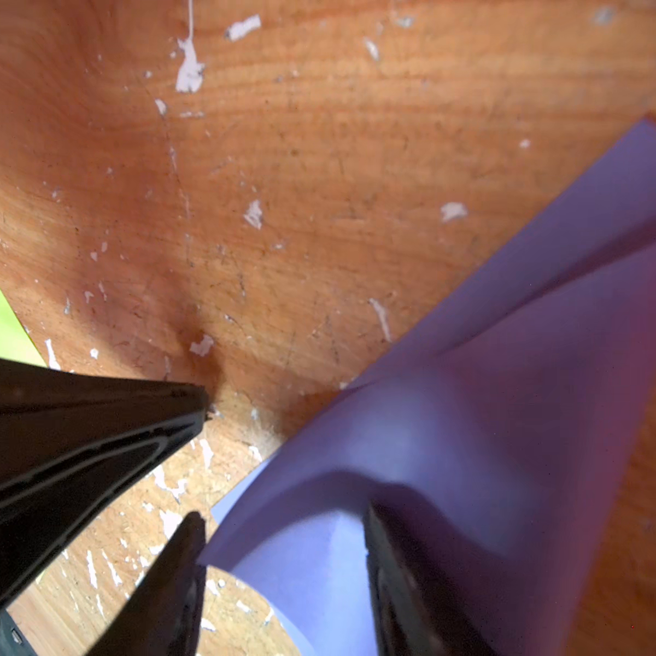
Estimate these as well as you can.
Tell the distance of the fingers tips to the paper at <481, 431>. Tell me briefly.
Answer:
approx 5.3 cm
